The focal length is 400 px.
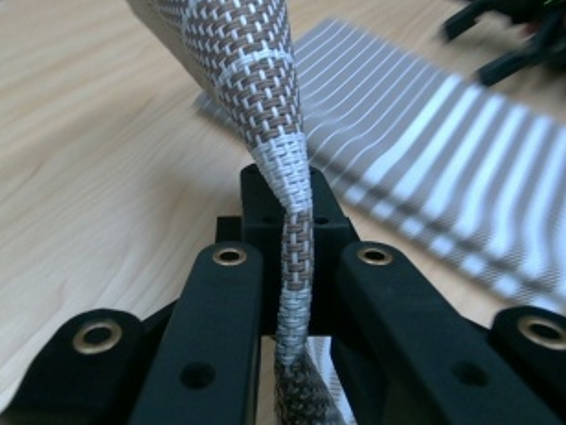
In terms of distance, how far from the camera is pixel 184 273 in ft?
0.820

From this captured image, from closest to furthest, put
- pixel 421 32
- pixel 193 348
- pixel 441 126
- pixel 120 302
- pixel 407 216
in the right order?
pixel 193 348
pixel 120 302
pixel 407 216
pixel 441 126
pixel 421 32

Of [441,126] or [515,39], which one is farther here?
[515,39]

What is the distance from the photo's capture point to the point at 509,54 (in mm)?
407

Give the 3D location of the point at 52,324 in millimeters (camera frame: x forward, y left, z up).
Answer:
(218, 132, -64)

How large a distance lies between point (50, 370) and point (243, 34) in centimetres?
6.9

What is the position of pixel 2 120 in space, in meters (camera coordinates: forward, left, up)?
(0.302, 0.225, 0.074)

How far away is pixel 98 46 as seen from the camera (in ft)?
1.238

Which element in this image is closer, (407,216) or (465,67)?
(407,216)

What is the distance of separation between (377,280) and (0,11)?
49.4 cm

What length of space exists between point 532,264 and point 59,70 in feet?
1.335

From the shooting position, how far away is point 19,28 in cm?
37.7

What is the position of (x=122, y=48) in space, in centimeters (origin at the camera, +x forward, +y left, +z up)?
(38.0, 15.9, 16.1)

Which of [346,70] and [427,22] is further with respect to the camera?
[427,22]

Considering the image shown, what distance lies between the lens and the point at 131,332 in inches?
2.38

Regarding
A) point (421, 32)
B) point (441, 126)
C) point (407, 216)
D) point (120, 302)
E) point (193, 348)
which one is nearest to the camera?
point (193, 348)

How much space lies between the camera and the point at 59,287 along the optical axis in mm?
231

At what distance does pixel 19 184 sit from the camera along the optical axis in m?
0.269

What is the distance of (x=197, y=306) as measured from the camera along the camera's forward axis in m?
0.065

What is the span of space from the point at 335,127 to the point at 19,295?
0.809 ft

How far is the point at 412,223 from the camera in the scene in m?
0.288

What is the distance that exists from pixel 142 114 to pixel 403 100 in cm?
24.3

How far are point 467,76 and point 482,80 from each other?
24mm
